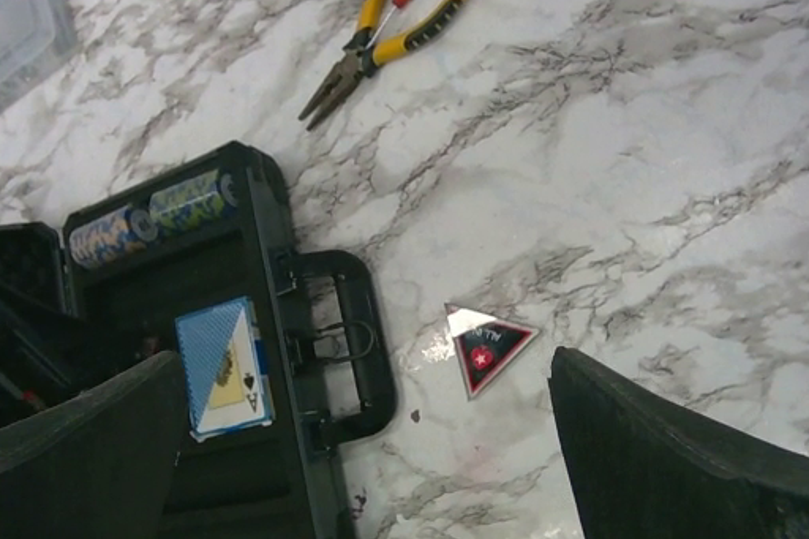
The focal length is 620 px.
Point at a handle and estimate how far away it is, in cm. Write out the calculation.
Location: (353, 280)
Edge pixels: (331, 250), (366, 435)
Span in the image = √((366 − 331)² + (435 − 250)²) = 188 px
Actual span ≈ 13.6 cm
Distance = focal length × actual span ÷ span in the image = 620 × 13.6 ÷ 188 = 44.9 cm
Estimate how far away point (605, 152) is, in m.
0.41
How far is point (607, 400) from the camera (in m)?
0.11
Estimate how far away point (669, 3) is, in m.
0.40
